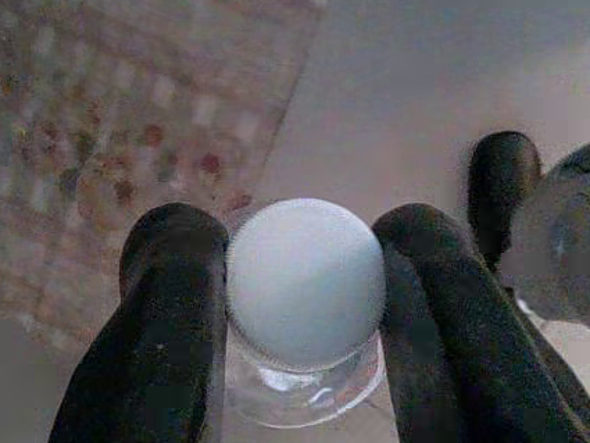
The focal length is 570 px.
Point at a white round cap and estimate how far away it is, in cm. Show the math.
Position in the image: (304, 263)
Edge pixels: (298, 199), (312, 369)
Apparent size = √((312 − 298)² + (369 − 199)²) = 171 px
True size ≈ 2.7 cm
Depth = focal length × true size / apparent size = 570 × 2.7 / 171 = 9.0 cm
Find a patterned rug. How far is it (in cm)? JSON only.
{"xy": [143, 14], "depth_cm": 64.7}
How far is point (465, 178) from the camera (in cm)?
60.6
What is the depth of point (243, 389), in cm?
10.6
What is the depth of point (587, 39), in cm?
56.3
